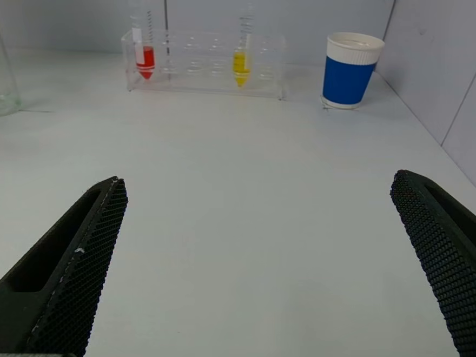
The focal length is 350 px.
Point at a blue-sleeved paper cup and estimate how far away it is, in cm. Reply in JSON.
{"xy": [352, 52], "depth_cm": 45.9}
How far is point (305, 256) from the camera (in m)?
0.282
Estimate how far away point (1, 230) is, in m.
0.289
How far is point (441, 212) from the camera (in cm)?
9.8
